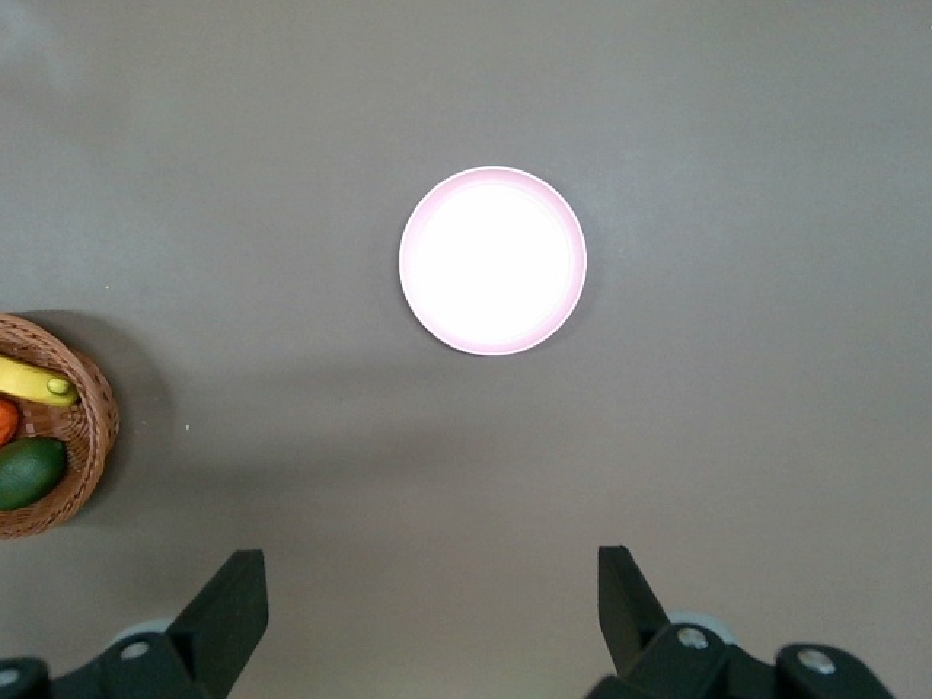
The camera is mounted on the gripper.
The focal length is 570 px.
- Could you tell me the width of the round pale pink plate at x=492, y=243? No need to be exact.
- 195mm
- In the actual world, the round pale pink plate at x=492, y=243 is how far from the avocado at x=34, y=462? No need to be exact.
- 540mm
